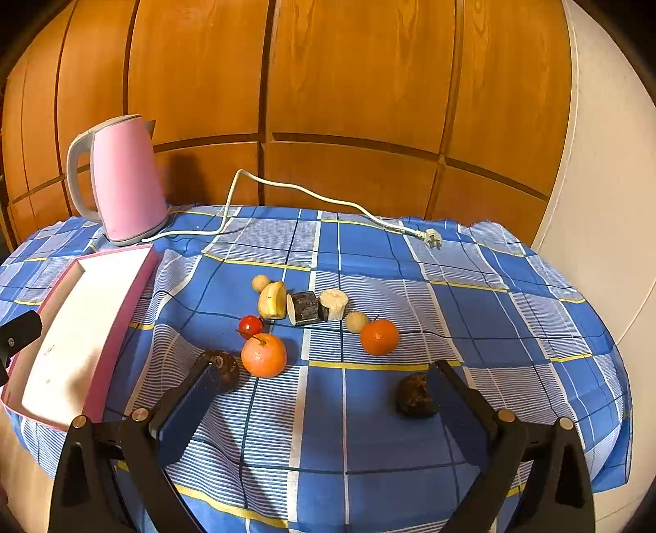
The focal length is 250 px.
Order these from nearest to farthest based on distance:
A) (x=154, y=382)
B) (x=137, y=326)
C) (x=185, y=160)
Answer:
(x=154, y=382), (x=137, y=326), (x=185, y=160)

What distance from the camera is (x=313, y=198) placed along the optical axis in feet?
1.695

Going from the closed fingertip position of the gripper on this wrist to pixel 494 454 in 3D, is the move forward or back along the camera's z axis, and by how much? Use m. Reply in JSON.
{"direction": "back", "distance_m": 0.082}

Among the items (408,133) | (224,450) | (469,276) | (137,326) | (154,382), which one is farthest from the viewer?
(408,133)

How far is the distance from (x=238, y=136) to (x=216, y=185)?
0.400 feet

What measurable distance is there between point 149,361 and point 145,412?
0.598 feet

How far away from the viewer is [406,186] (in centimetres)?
49.5

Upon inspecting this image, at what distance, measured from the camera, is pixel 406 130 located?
419 mm

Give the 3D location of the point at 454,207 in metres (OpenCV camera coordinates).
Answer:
(0.309, -0.186, 0.515)

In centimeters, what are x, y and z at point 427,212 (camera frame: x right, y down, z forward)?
(24.1, -17.0, 52.8)

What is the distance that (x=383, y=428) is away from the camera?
0.597 feet

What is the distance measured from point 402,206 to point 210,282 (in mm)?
428

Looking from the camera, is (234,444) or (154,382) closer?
(234,444)

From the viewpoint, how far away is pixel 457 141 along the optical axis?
0.418 m

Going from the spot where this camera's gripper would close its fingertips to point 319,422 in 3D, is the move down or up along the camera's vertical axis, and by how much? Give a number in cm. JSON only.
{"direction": "down", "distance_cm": 7.4}

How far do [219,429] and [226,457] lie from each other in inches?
1.13

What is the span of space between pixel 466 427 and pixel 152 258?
39.3cm

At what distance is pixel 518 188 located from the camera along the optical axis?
1.519 feet

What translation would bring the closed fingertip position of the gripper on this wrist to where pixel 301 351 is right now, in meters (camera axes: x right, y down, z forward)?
(-0.022, 0.029, 0.115)

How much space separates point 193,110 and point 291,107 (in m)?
0.215

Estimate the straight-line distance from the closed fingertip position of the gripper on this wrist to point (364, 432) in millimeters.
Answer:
101

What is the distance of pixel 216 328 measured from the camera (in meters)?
0.252

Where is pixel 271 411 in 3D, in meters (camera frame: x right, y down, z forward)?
(-0.042, 0.103, 0.186)

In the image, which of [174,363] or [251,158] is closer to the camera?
[174,363]

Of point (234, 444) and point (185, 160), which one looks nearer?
point (234, 444)

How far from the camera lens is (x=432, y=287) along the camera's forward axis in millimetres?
345

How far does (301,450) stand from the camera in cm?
16.0
